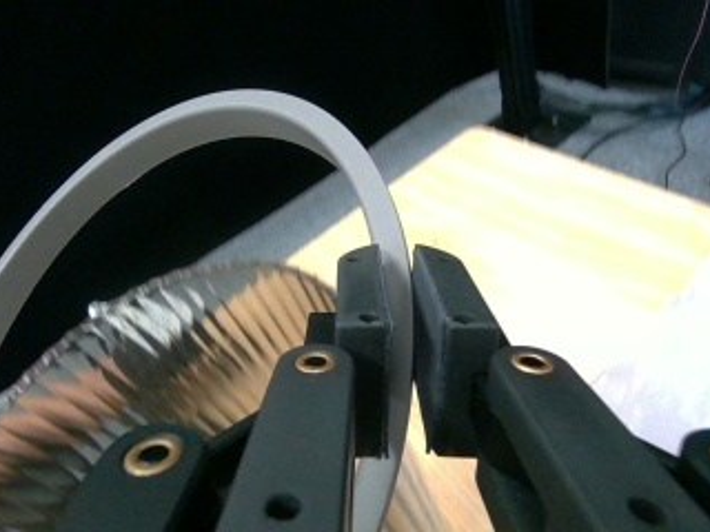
1. point (x=3, y=171) further from lens than point (x=382, y=74)
Return a boolean.
false
2. Which is at a greater distance from the camera, point (x=580, y=129) or point (x=657, y=182)? Tell me briefly.
Point (x=580, y=129).
3. I want to know how far point (x=240, y=72) is from the camera. [meters] A rough figure will do. Tell me briefly.
Somewhere near 1.2 m.
4. Could you figure out which of point (x=338, y=25) and point (x=140, y=353) is farther away? Tell me briefly.
Point (x=338, y=25).
